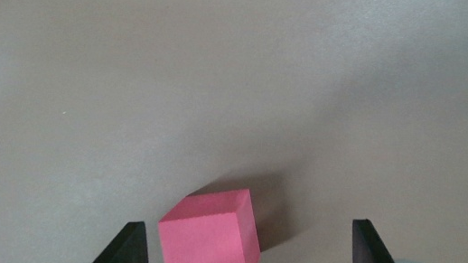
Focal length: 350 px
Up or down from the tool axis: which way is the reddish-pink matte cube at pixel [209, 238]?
Down

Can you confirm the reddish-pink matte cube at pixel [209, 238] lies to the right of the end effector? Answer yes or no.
No

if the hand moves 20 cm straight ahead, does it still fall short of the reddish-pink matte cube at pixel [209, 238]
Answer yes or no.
No

